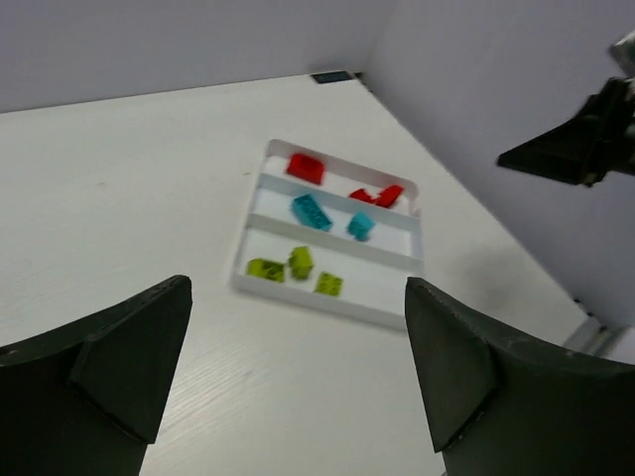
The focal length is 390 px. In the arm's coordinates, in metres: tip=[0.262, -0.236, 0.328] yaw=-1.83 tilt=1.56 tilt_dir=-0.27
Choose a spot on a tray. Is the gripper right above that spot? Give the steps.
Tray: pixel (327, 301)
Spot straight below the gripper: (208, 445)
Offset right in the picture: about 0.119 m
Offset up in the picture: about 0.166 m
Picture right, in the arm's axes = (cos(yaw), sin(yaw)) = (cos(-1.83), sin(-1.83)) = (-0.256, -0.967)
Picture up, in the arm's axes = (-sin(yaw), cos(yaw)) = (0.967, -0.256)
Move = offset right * picture right + offset up * picture up = 0.119 * (-0.256, -0.967) + 0.166 * (0.967, -0.256) = (0.130, -0.158) m
Target = tip + move = (0.262, -0.236) + (0.130, -0.158) = (0.392, -0.394) m
Length of the move = sqrt(0.130^2 + (-0.158)^2) = 0.205 m
Lined up (within 0.02 m)? 0.205 >= 0.02, so no
